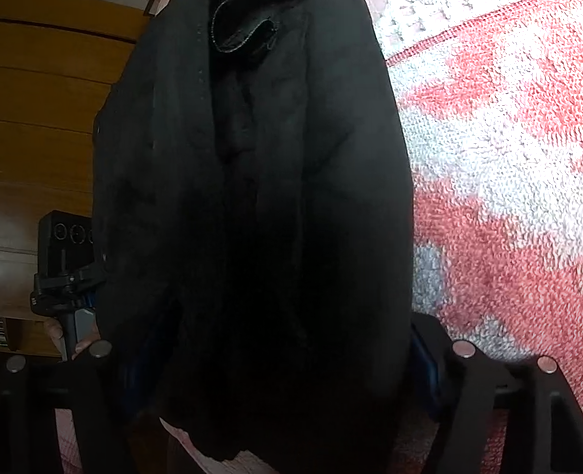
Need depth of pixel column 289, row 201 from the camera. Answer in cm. 9.1
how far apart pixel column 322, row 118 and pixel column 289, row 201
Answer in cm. 2.7
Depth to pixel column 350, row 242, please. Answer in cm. 8.8
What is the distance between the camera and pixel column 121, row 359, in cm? 7.1
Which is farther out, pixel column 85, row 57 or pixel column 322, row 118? pixel column 85, row 57
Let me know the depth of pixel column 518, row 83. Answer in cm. 6.9
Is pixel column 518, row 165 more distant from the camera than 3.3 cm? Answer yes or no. yes
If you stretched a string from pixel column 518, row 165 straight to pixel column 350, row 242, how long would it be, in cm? 5.5
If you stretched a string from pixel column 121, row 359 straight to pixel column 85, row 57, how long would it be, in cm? 228.2
